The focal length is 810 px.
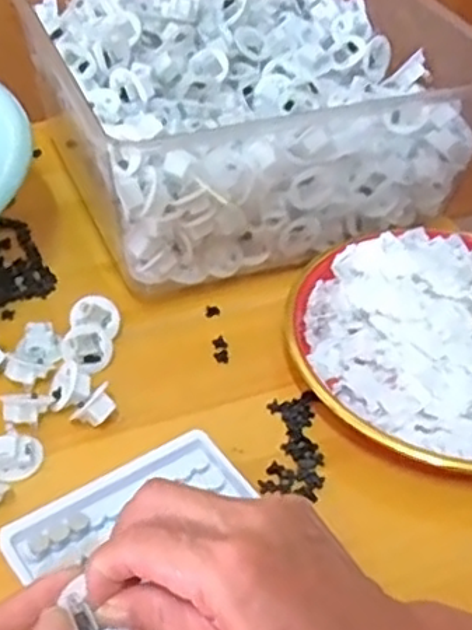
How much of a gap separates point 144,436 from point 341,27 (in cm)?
36.7

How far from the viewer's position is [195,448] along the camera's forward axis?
0.46 metres

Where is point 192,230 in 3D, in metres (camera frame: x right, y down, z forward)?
(-0.029, -0.055, 0.535)

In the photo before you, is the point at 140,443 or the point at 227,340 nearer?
the point at 140,443

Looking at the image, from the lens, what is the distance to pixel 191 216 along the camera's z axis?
526mm

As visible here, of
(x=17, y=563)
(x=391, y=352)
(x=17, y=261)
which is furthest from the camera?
(x=17, y=261)

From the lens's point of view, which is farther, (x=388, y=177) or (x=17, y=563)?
(x=388, y=177)

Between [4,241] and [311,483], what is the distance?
0.29m

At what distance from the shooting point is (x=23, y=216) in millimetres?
624

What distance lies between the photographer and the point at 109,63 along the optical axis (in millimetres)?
575

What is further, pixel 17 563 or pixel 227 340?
pixel 227 340

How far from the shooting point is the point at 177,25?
61.7 centimetres

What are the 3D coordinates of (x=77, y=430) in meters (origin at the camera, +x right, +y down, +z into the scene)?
(-0.096, 0.070, 0.486)

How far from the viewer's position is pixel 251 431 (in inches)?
19.46

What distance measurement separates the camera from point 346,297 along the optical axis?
558 millimetres

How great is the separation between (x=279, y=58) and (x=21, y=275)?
26.1 centimetres

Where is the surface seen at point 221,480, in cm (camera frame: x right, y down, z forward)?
(-0.8, 9.4, 45.4)

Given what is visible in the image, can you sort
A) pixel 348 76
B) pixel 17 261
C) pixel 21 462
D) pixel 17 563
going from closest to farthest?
pixel 17 563 < pixel 21 462 < pixel 17 261 < pixel 348 76

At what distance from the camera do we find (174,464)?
0.45 metres

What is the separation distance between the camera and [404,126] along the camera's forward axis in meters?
0.58

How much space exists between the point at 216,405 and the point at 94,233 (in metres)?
0.19

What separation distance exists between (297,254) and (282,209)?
5.0 centimetres

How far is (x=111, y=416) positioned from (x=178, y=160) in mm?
165
